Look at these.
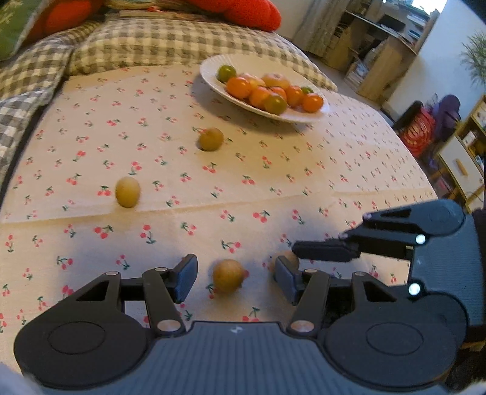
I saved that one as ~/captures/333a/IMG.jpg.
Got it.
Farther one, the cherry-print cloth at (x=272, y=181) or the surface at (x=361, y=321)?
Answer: cherry-print cloth at (x=272, y=181)
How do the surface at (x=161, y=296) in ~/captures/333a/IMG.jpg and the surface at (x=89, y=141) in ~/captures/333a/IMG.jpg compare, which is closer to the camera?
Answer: surface at (x=161, y=296) in ~/captures/333a/IMG.jpg
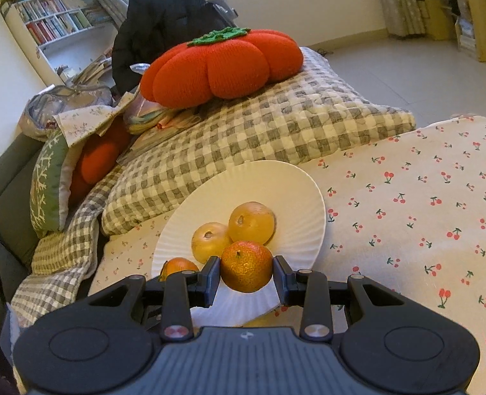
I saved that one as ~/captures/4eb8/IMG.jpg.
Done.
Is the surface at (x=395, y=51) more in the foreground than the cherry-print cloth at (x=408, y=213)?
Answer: No
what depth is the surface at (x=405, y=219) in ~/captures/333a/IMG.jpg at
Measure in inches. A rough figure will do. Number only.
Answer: 5
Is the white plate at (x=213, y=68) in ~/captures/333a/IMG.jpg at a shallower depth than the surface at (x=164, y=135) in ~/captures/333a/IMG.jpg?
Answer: No
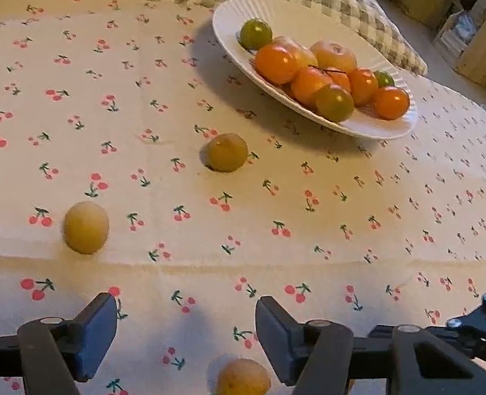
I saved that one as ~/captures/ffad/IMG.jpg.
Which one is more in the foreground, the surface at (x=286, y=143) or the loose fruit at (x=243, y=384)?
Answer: loose fruit at (x=243, y=384)
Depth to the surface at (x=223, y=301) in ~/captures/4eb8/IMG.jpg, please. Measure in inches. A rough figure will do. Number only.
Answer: 8
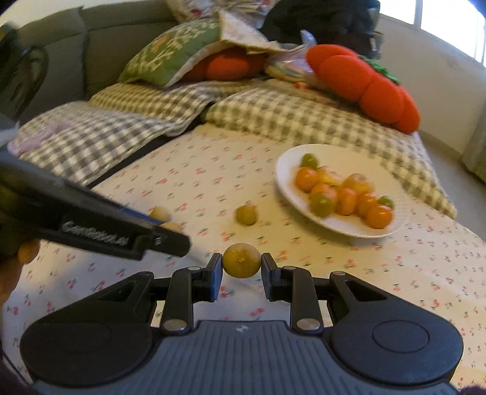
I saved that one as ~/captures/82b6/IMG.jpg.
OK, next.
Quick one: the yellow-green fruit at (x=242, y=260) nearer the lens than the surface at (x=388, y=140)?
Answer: Yes
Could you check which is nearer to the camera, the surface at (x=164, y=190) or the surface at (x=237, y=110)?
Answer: surface at (x=164, y=190)
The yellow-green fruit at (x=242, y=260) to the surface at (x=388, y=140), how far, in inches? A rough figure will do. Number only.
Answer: 17
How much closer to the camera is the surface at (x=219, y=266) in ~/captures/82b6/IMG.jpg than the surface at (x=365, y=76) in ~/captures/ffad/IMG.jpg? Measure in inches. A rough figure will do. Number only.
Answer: 9
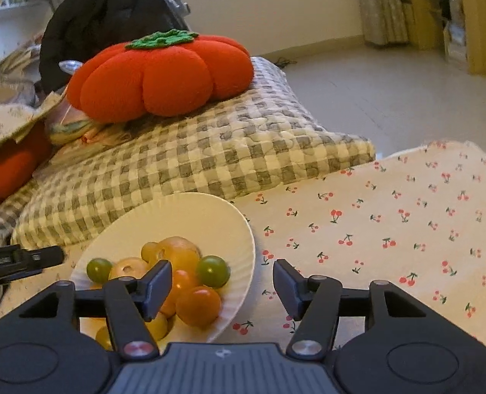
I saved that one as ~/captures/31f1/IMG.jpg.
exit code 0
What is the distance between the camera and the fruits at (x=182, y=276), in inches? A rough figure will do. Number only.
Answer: 9
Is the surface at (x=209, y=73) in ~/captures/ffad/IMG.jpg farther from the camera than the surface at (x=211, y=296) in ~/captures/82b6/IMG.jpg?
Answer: Yes
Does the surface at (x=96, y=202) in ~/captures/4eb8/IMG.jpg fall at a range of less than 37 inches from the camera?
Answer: Yes
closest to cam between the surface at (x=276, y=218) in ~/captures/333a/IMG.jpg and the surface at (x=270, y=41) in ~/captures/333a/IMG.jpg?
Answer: surface at (x=276, y=218) in ~/captures/333a/IMG.jpg
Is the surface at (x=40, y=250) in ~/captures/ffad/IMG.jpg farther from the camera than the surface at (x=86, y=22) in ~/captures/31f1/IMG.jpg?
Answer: No
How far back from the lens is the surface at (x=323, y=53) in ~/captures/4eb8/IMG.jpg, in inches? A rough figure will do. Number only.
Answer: 69
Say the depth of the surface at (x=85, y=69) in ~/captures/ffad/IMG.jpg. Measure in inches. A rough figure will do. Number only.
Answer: 12
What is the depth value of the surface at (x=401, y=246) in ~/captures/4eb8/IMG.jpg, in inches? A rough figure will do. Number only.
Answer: 7
